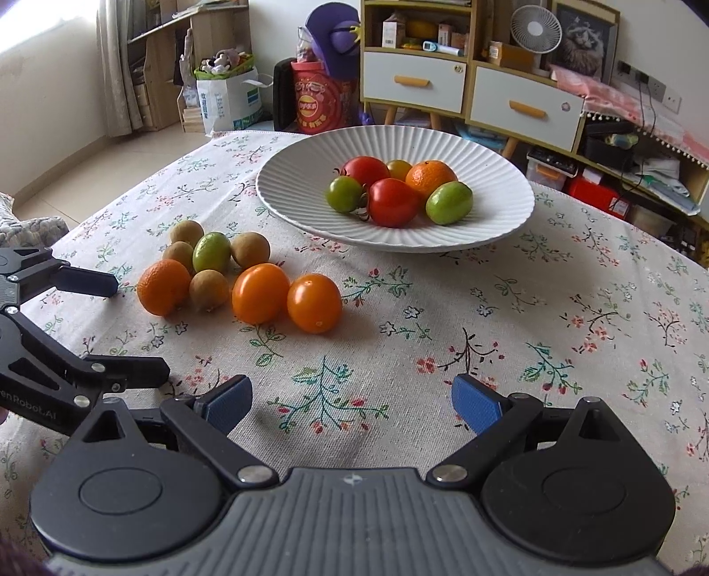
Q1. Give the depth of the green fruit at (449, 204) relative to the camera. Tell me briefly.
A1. 20.2 cm.

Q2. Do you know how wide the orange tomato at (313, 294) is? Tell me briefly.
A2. 2.8 cm

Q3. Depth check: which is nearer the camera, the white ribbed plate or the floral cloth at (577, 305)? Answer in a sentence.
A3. I'd say the floral cloth.

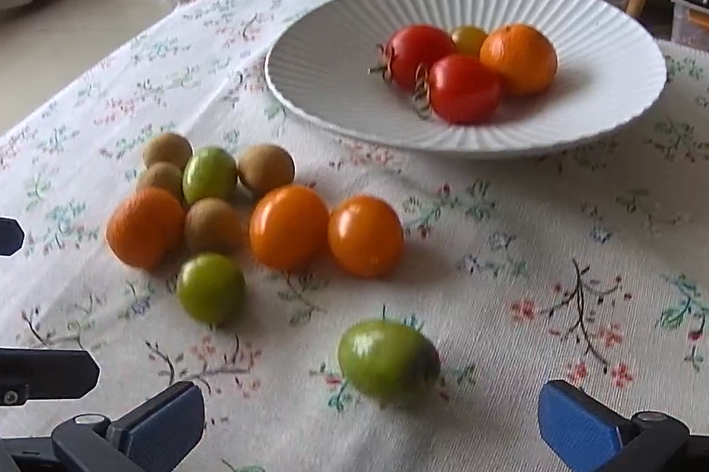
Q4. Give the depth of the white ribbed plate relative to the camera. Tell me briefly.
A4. 24.5 cm.

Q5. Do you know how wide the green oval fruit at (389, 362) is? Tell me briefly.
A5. 3.2 cm

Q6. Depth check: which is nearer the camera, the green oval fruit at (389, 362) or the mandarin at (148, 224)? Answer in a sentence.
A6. I'd say the green oval fruit.

